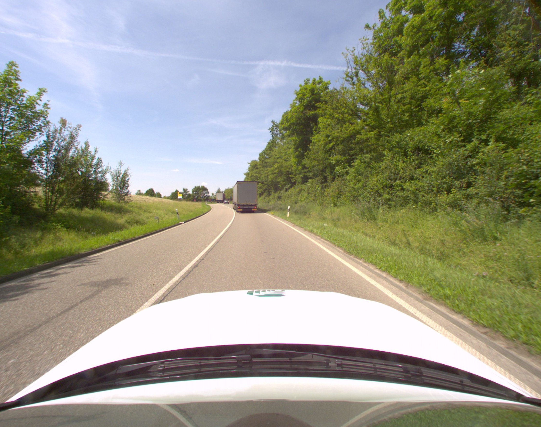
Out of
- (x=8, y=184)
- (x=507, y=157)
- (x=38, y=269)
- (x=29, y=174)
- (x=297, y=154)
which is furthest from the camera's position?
(x=297, y=154)

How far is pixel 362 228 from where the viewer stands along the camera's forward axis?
34.2ft

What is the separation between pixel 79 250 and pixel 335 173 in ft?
59.7

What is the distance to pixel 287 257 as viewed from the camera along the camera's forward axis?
21.0 ft

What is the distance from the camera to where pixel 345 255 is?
20.9ft

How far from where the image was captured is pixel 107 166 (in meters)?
16.6

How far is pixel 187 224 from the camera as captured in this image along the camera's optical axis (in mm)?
16335

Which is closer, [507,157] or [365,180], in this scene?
[507,157]

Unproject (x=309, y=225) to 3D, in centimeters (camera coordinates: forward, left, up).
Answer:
(1201, -195, -59)

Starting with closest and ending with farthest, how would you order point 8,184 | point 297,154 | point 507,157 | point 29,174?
point 507,157
point 8,184
point 29,174
point 297,154

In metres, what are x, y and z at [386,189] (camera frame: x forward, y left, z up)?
(10.97, -5.32, 1.09)

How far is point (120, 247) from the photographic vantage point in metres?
8.36

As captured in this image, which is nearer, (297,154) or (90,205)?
(90,205)

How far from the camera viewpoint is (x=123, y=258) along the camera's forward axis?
21.9 ft

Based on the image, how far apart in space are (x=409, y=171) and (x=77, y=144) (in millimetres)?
17377

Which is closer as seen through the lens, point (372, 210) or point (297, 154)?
point (372, 210)

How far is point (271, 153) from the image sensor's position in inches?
1799

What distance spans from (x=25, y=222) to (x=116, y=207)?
7471 millimetres

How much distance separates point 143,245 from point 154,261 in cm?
276

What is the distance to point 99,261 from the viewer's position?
6.45 meters

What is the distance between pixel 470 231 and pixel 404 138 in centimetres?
758

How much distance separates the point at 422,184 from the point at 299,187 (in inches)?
854

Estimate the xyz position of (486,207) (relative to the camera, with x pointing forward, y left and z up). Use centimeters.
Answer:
(613, -543, 17)
